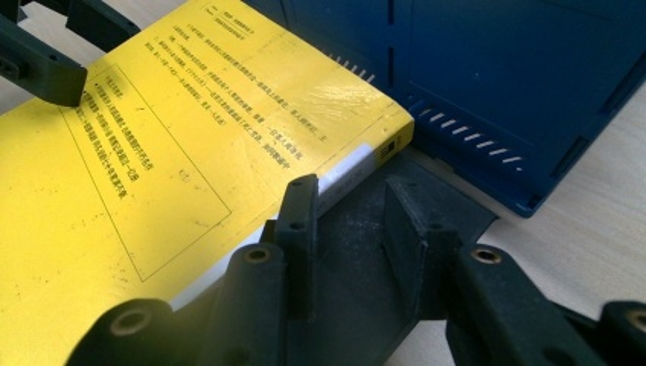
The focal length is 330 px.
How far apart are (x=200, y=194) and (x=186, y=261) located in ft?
0.071

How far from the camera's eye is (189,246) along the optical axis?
95 millimetres

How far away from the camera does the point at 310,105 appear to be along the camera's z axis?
0.121m

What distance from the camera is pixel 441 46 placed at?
0.419 ft

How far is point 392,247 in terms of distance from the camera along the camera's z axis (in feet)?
0.287

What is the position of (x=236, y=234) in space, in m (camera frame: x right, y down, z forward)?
(-0.024, 0.015, 0.095)

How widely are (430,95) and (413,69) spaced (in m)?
0.014

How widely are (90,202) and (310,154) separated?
0.075m

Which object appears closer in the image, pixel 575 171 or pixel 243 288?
pixel 243 288

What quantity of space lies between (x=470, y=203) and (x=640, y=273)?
80mm

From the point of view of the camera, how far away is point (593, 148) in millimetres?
158

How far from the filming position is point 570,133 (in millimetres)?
111

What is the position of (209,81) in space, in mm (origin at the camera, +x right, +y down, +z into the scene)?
(-50, -44, 146)

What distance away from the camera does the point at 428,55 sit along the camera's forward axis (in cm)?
13.5

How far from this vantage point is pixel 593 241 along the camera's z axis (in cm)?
13.6

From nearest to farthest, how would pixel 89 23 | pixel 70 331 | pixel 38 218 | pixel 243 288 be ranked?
pixel 243 288
pixel 70 331
pixel 38 218
pixel 89 23

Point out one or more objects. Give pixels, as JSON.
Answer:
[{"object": "black slab", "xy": [434, 191]}]

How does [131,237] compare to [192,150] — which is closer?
[131,237]
